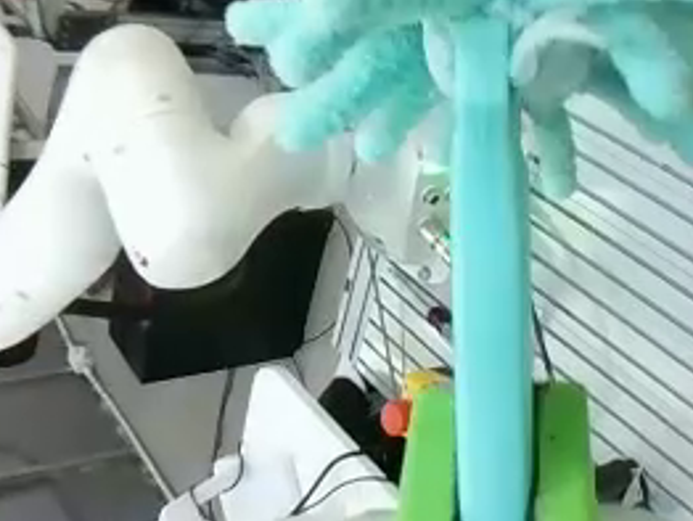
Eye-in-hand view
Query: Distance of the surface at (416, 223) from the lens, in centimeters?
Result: Its depth is about 96.3 centimeters.
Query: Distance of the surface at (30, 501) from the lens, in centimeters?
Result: Its depth is about 399.8 centimeters.
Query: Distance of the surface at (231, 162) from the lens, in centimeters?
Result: Its depth is about 80.4 centimeters.
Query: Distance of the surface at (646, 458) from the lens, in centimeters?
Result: Its depth is about 84.9 centimeters.
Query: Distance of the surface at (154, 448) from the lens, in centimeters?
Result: Its depth is about 377.2 centimeters.
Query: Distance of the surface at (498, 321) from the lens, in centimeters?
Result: Its depth is about 11.9 centimeters.
